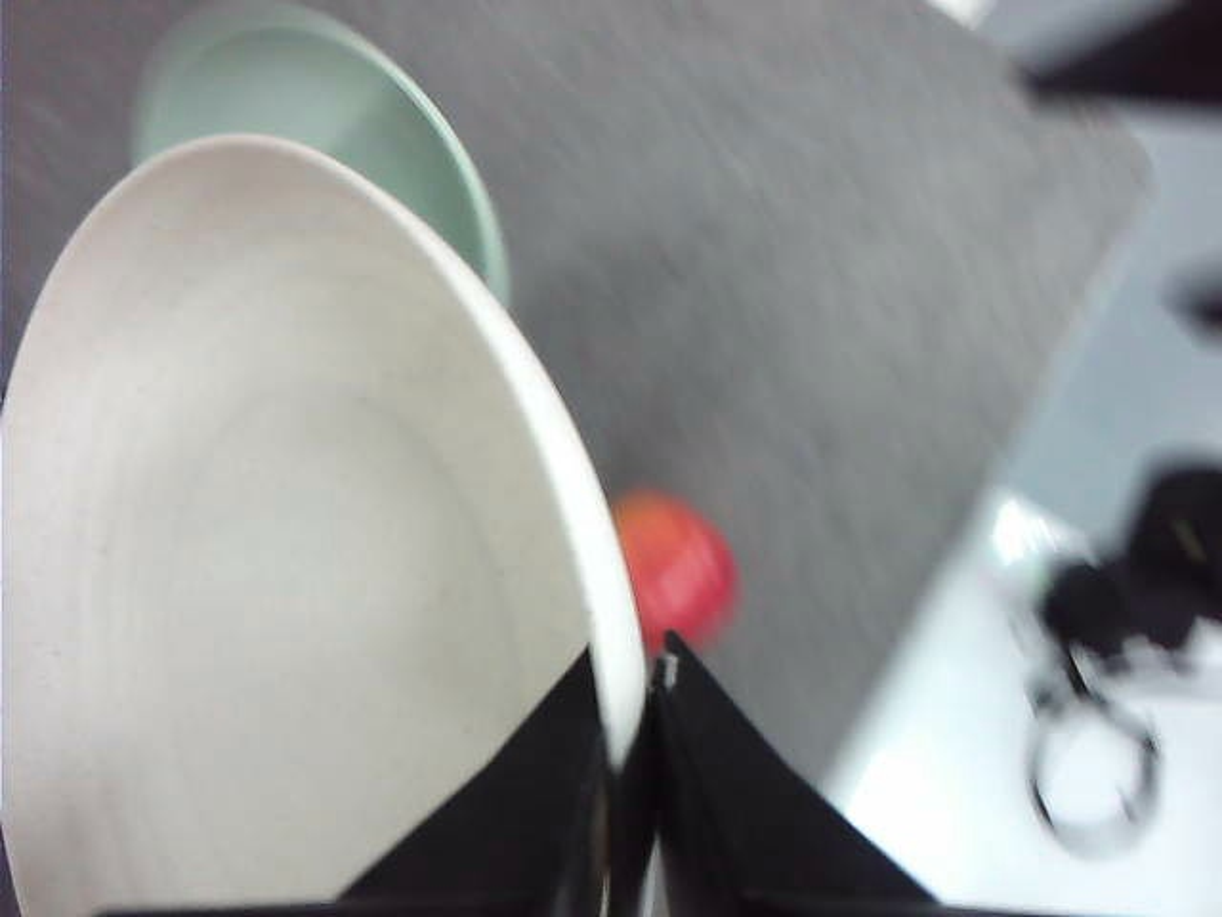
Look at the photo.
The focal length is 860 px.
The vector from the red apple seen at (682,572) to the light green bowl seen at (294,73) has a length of 278 millimetres.
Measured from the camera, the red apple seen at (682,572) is 409 millimetres away.
